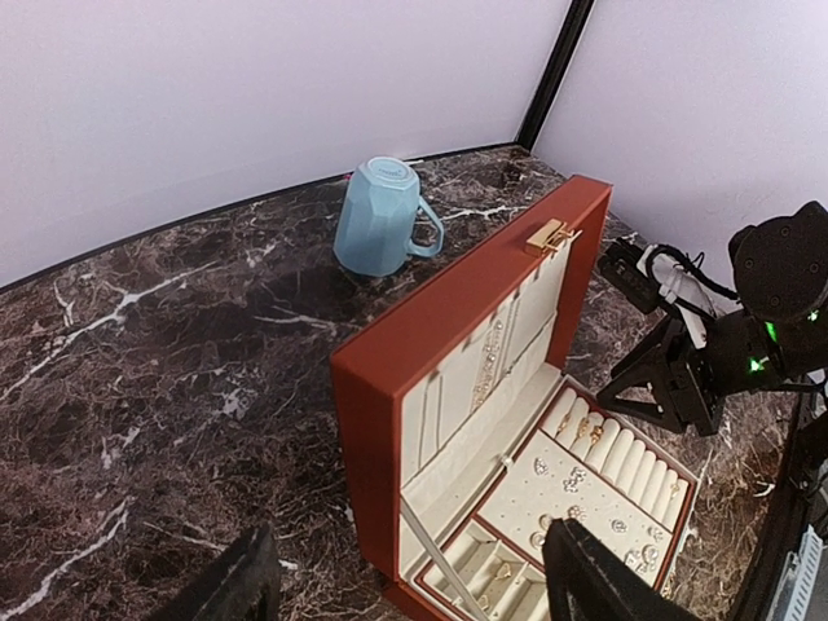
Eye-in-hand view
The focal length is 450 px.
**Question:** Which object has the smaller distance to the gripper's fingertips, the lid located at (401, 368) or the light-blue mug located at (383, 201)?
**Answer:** lid

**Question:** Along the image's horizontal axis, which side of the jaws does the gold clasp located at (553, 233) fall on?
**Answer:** right

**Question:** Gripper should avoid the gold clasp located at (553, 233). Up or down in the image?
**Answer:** down

